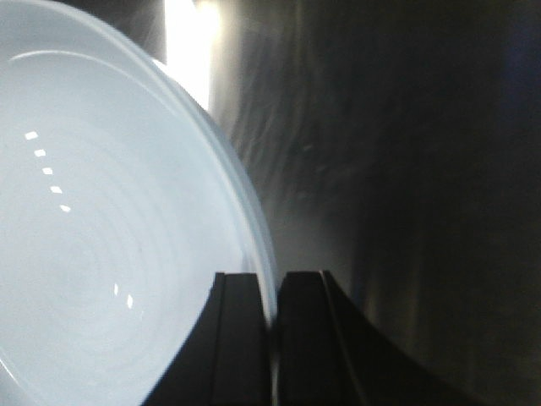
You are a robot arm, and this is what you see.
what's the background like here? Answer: a dark, slightly shiny surface
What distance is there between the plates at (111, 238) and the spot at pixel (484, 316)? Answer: 178 millimetres.
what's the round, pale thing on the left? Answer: it looks like a white plate or shallow dish.
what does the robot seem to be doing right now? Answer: it seems to be gripping a plate or shallow dish by its rim.
